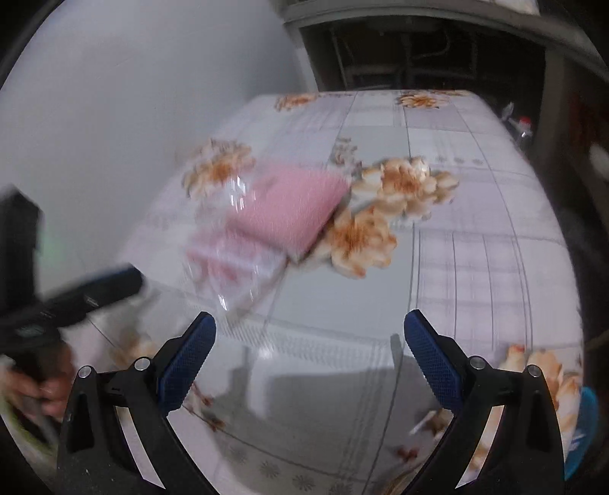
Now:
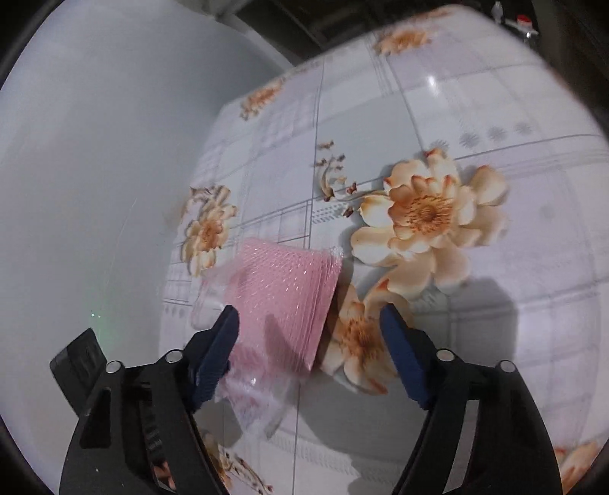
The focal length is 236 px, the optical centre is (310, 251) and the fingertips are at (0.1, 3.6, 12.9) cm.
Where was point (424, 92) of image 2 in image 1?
[421, 131]
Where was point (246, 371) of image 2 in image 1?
[235, 247]
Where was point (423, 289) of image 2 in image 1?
[397, 216]
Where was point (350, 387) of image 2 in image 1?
[333, 271]
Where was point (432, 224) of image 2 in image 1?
[407, 189]
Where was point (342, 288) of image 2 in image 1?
[339, 210]
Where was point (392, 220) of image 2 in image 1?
[382, 182]
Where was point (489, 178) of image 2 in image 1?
[447, 177]
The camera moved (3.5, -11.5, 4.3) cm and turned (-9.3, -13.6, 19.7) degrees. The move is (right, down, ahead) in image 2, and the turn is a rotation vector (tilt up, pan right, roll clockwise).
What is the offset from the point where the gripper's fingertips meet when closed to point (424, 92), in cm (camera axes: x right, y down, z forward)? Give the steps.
Match in image 1: (421, 131)
Lens distortion: too large to triangulate
Depth: about 16.0 cm
Right of the camera: about 10.5 cm
Down from the camera: about -14.5 cm
Offset = (right, down, depth) - fingertips = (10.5, -14.5, 16.0) - (0.1, 3.6, 12.9) = (10.4, -18.1, 3.1) cm
If I closed now, would that point be between the fingertips? no
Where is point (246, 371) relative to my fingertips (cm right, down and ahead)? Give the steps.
Match in image 1: (235, 247)
Lens distortion: too large to triangulate
Depth: about 16.1 cm
Right of the camera: about -5.0 cm
Down from the camera: about 9.3 cm
Offset = (right, down, depth) - fingertips = (-5.0, 9.3, 16.1) - (0.1, 3.6, 12.9) = (-5.1, 5.7, 3.2) cm
If I closed now, would that point be between the fingertips? no
